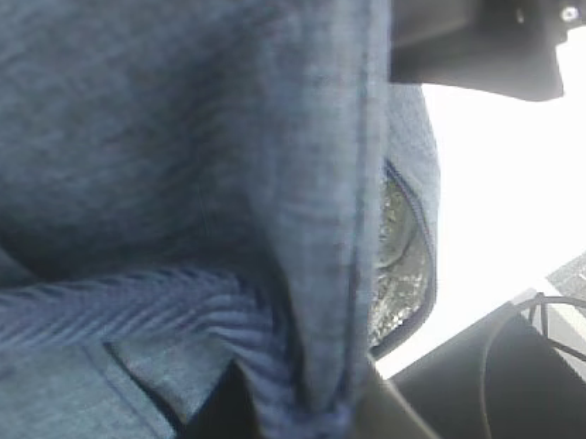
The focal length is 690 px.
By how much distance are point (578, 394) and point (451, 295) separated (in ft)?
1.214

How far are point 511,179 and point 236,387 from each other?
28.5cm

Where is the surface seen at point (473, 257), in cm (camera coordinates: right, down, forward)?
(9.2, 1.9, 35.5)

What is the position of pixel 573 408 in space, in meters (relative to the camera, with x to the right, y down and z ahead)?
(0.251, 0.169, 0.638)

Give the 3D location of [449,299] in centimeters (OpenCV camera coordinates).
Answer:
(8.0, 4.1, 35.6)

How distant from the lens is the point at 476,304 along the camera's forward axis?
0.362m

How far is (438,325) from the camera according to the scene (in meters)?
0.358

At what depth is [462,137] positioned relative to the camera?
0.337m

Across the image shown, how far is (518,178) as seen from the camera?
0.352 m

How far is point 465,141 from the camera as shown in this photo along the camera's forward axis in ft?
1.109

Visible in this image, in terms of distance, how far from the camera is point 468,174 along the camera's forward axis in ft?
1.123

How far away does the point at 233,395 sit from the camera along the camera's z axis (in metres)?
0.093

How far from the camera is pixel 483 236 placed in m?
0.354

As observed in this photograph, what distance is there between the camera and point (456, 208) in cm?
34.5
